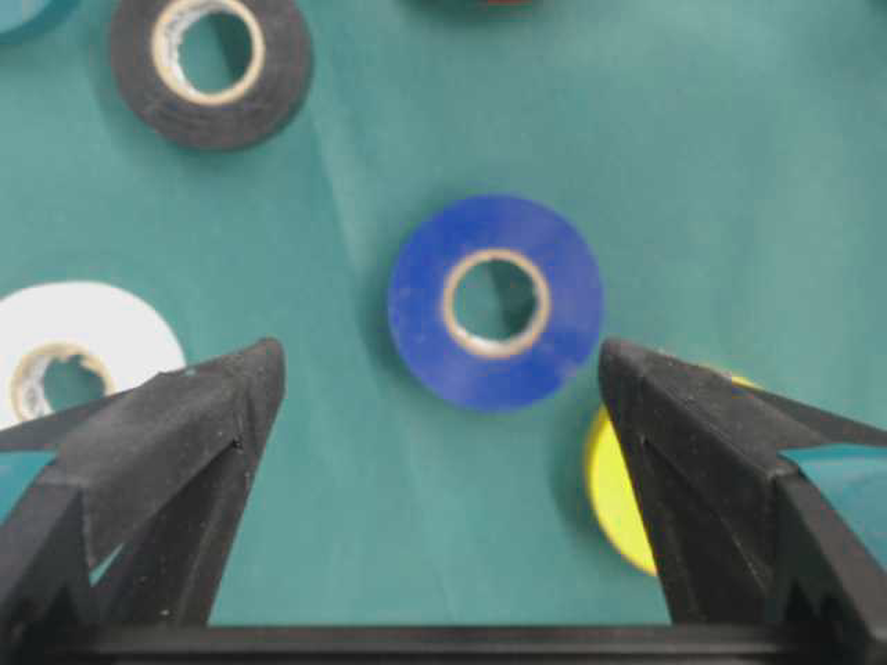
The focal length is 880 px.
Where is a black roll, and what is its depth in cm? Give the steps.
Pixel: (279, 82)
Opposite edges: (112, 75), (312, 75)
Apparent size = 312 − 112 = 200 px
Physical size ≈ 6.8 cm
Depth = focal length × physical size ÷ apparent size = 880 × 6.8 ÷ 200 = 29.9 cm
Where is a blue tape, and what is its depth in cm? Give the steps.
Pixel: (417, 305)
Opposite edges: (389, 324), (599, 279)
Apparent size = √((599 − 389)² + (324 − 279)²) = 215 px
Physical size ≈ 7.5 cm
Depth = focal length × physical size ÷ apparent size = 880 × 7.5 ÷ 215 = 30.7 cm
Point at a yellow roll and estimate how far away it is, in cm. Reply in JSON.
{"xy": [610, 484], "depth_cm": 31.1}
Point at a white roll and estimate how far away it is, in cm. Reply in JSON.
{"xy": [111, 324], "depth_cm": 30.5}
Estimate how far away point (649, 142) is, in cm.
31.9
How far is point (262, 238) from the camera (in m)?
0.32
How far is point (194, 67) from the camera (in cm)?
31.5
